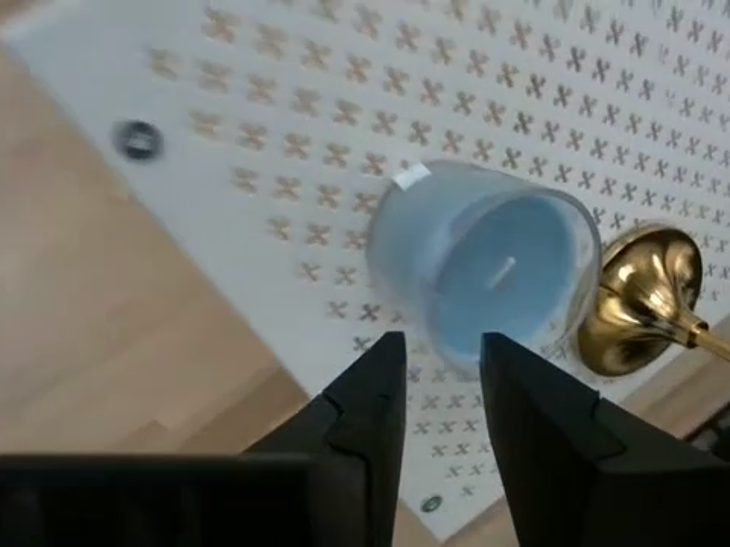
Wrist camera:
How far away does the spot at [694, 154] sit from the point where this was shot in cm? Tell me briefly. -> It's roughly 18.0 cm from the lens.
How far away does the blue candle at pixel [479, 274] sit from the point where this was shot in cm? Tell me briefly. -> It's roughly 12.1 cm from the lens.
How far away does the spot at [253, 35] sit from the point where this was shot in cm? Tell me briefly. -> It's roughly 11.7 cm from the lens.
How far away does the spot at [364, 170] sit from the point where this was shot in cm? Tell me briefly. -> It's roughly 13.9 cm from the lens.
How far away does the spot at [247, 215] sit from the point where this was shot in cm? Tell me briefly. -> It's roughly 13.2 cm from the lens.
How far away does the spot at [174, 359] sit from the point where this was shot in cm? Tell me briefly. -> It's roughly 30.7 cm from the lens.
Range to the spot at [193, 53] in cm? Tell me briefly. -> Close to 11.4 cm.
